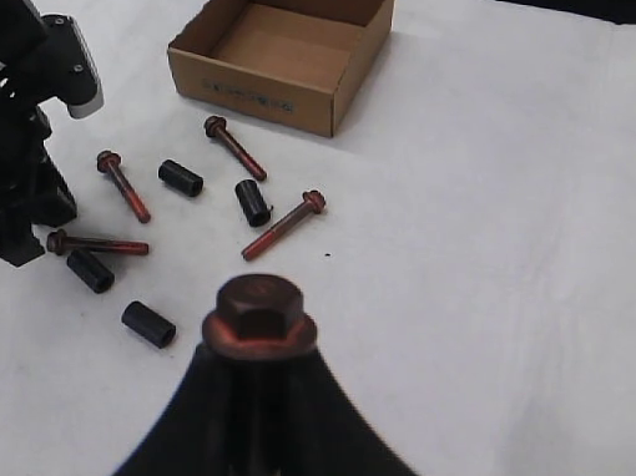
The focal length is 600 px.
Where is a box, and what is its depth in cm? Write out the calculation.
Location: (281, 47)
Edge pixels: (197, 13), (371, 62)
Size in pixels = √((371 − 197)² + (62 − 13)²) = 181 px
Actual size ≈ 15.6 cm
Depth = focal length × actual size ÷ size in pixels = 600 × 15.6 ÷ 181 = 51.7 cm
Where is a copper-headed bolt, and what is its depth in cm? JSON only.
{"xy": [110, 161], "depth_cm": 48.6}
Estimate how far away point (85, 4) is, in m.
0.62
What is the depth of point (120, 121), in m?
0.52
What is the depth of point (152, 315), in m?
0.40
